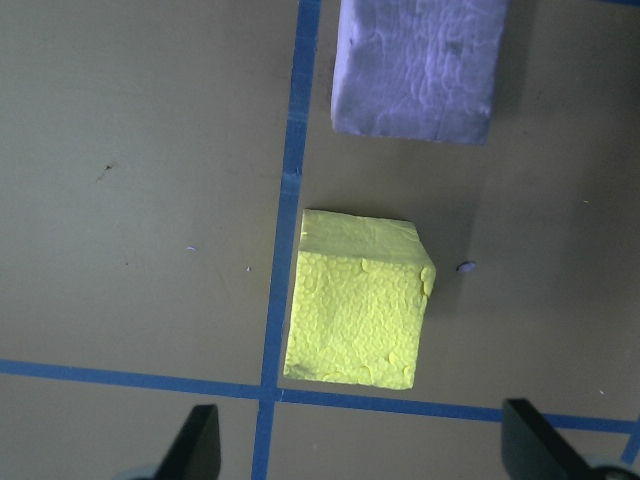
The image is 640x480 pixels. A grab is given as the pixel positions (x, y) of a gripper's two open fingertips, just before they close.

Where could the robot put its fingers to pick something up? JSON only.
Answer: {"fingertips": [[270, 286], [433, 305]]}

